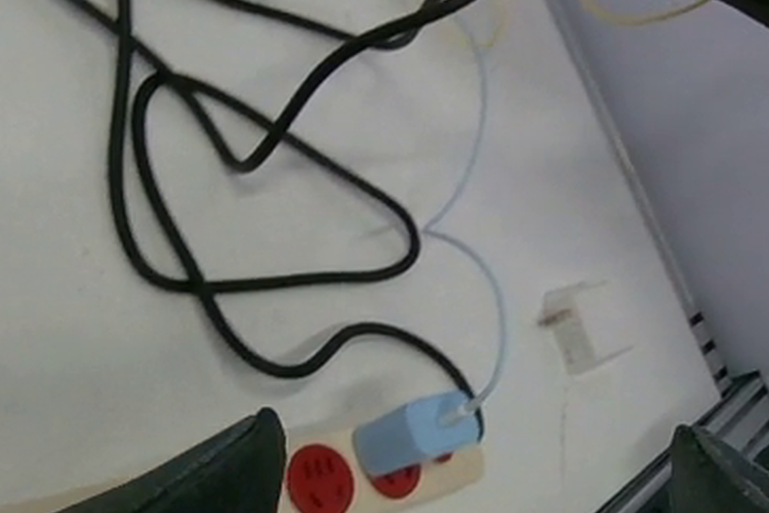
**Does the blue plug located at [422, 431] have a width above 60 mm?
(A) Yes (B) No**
B

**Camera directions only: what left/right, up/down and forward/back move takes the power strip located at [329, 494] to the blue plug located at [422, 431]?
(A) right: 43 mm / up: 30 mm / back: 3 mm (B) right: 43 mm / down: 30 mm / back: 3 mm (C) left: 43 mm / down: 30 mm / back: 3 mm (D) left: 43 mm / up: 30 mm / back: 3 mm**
A

